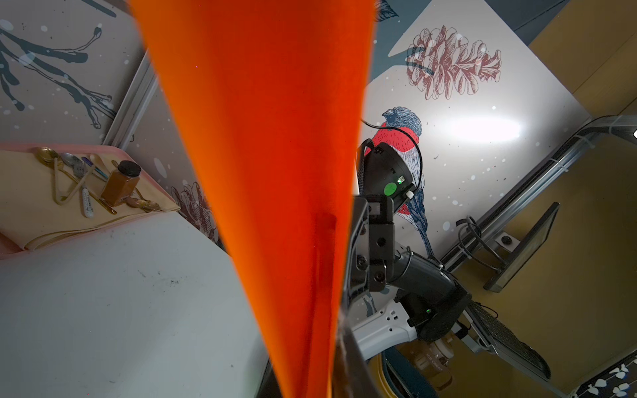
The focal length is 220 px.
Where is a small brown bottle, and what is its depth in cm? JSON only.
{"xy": [124, 177], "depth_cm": 53.0}
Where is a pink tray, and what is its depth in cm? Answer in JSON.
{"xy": [98, 150], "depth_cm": 64.5}
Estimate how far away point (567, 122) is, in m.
0.58
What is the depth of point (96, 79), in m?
0.59
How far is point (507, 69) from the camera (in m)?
0.57
